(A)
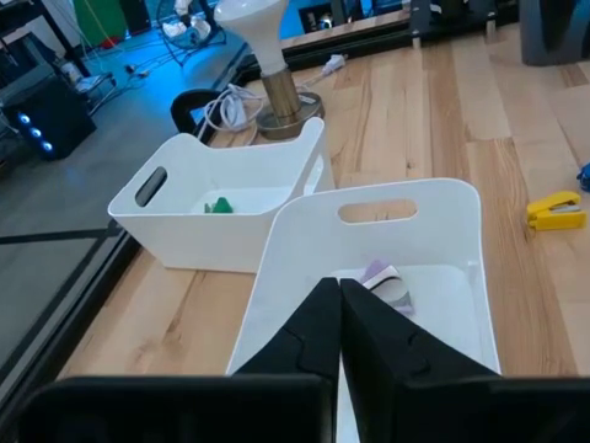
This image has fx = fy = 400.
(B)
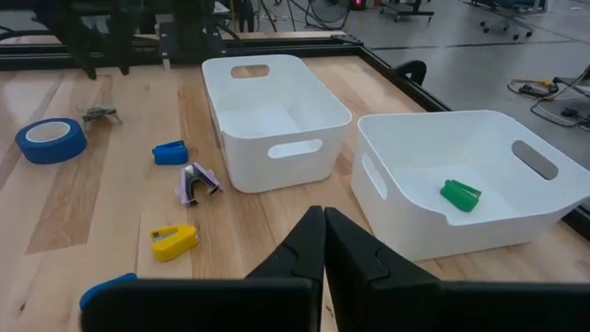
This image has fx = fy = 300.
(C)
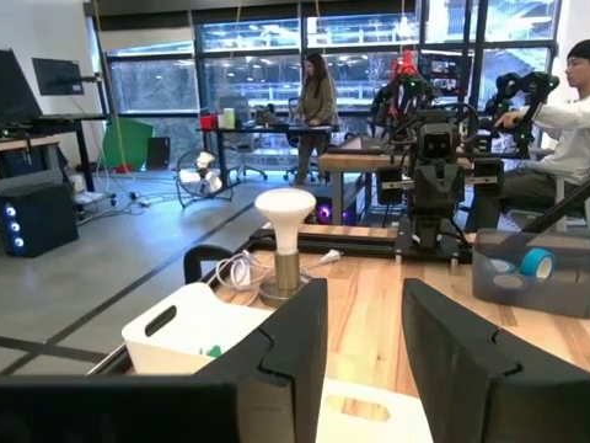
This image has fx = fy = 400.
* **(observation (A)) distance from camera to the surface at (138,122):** 10.6 ft
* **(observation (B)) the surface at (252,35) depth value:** 2.4 ft
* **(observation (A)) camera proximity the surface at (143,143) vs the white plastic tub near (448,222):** The white plastic tub near (448,222)
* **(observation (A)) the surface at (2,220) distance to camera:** 8.7 ft
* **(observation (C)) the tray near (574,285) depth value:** 1.8 ft
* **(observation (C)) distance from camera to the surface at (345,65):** 15.1 ft
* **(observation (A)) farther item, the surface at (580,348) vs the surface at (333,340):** The surface at (580,348)
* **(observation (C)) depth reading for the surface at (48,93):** 12.6 ft
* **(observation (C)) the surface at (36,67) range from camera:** 12.2 ft
